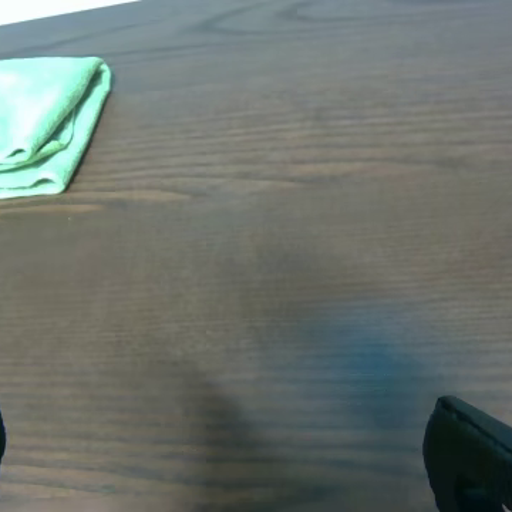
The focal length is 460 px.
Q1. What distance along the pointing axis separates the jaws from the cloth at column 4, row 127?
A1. about 276 mm

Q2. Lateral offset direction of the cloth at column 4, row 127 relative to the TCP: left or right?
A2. left

